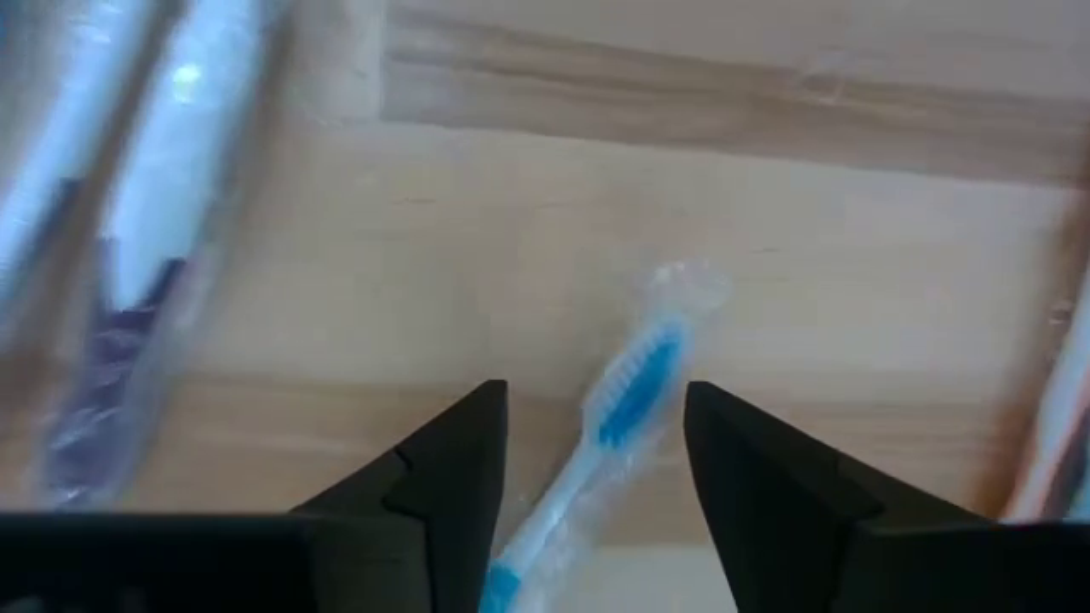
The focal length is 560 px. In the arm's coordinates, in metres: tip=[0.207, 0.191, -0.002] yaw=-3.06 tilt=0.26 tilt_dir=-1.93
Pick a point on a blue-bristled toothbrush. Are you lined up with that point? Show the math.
Blue-bristled toothbrush: at (622, 401)
Where the gripper would land: (588, 387)
Error right in the image ≈ 0.008 m
Error up in the image ≈ -0.004 m
Image right, in the arm's axes = (cos(yaw), sin(yaw)) = (cos(-3.06), sin(-3.06)) = (-0.997, -0.082)
Image up, in the arm's axes = (-sin(yaw), cos(yaw)) = (0.082, -0.997)
Move = error right × image right + error up × image up = 0.008 × (-0.997, -0.082) + (-0.004) × (0.082, -0.997) = (-0.008, 0.003) m
Goal = tip + move = (0.207, 0.191) + (-0.008, 0.003) = (0.199, 0.194) m
Length of the move = √((-0.008)² + 0.003²) = 0.009 m
Lined up (within 0.02 m)? 0.009 < 0.02, so yes
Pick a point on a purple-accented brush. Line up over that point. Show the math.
Purple-accented brush: at (108, 324)
Where the gripper would land: (588, 387)
Error right in the image ≈ -0.091 m
Error up in the image ≈ 0.015 m
Image right, in the arm's axes = (cos(yaw), sin(yaw)) = (cos(-3.06), sin(-3.06)) = (-0.997, -0.082)
Image up, in the arm's axes = (-sin(yaw), cos(yaw)) = (0.082, -0.997)
Move = error right × image right + error up × image up = -0.091 × (-0.997, -0.082) + 0.015 × (0.082, -0.997) = (0.092, -0.007) m
Goal = tip + move = (0.207, 0.191) + (0.092, -0.007) = (0.299, 0.184) m
Length of the move = √(0.092² + (-0.007)²) = 0.092 m
Lined up already (within 0.02 m)? 0.092 ≥ 0.02, so no
